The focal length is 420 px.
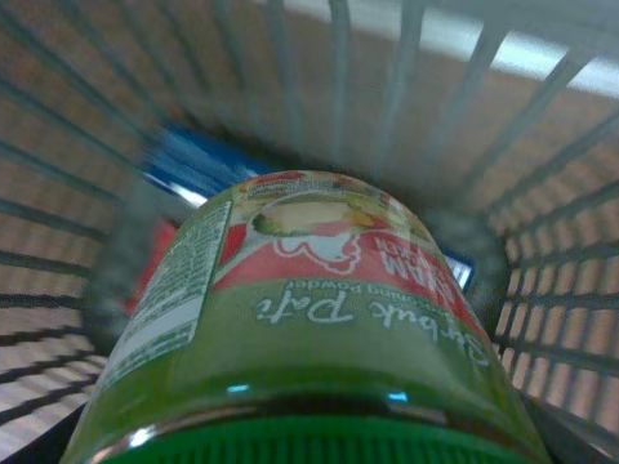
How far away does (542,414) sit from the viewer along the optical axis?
0.228 ft

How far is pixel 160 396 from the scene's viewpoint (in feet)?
0.194

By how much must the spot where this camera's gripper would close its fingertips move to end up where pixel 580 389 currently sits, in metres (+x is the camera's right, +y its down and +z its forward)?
(0.151, 0.054, 0.136)

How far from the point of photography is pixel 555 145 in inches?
9.26

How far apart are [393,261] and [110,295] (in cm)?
38.3

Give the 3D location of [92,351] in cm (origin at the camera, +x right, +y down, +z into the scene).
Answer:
(-19.7, 10.8, 38.1)

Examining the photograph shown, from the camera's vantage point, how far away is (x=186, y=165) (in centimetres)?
36.6

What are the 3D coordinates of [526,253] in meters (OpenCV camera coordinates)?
(0.166, 0.016, 0.316)

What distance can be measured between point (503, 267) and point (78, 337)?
14.69 inches

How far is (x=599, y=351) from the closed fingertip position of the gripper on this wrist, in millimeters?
207

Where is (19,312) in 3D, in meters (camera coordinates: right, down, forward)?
(-0.224, 0.062, 0.324)

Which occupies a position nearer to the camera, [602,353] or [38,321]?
[602,353]

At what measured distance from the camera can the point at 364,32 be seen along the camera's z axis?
8.57 inches

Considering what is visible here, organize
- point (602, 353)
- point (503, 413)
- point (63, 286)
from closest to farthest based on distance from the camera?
1. point (503, 413)
2. point (602, 353)
3. point (63, 286)

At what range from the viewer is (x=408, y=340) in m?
0.064

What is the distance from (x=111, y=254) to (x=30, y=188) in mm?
112

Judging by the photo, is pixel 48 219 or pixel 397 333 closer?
pixel 397 333

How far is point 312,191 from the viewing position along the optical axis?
3.82 inches

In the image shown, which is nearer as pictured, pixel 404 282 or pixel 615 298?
pixel 404 282

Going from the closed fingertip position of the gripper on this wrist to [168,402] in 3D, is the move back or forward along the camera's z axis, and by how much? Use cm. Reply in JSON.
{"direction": "back", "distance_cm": 3.7}

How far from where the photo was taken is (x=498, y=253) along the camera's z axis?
34.5cm

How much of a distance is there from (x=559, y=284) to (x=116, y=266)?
0.373 meters

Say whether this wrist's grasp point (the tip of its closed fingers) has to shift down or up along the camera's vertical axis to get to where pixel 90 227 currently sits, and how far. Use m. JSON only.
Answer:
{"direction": "up", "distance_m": 0.039}

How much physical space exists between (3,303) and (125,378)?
313 mm

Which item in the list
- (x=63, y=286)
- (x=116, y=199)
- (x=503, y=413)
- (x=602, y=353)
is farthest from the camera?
(x=116, y=199)

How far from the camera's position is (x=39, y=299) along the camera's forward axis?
1.118ft
